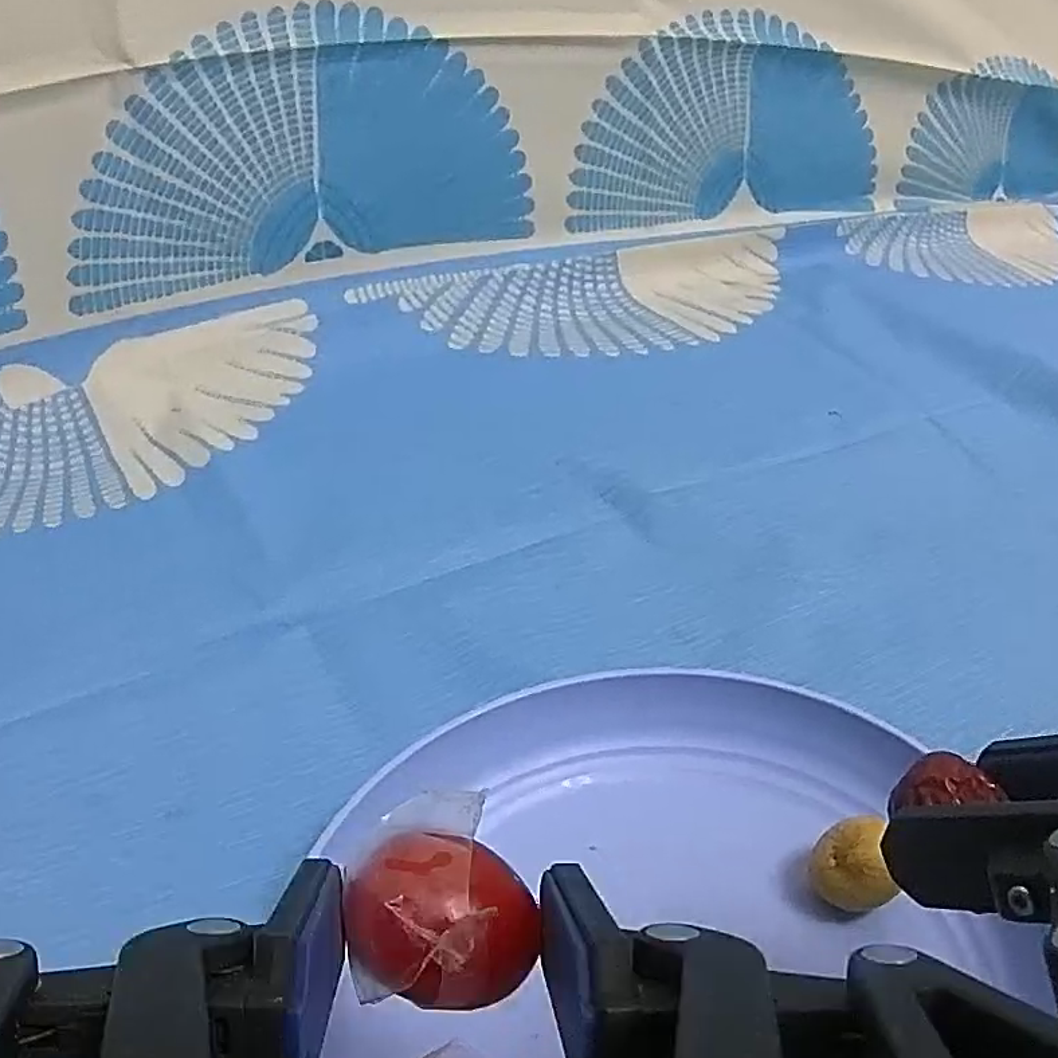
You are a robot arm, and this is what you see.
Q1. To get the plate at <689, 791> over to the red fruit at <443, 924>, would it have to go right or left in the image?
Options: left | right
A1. left

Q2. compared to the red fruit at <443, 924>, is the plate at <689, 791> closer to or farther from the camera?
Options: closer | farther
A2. farther

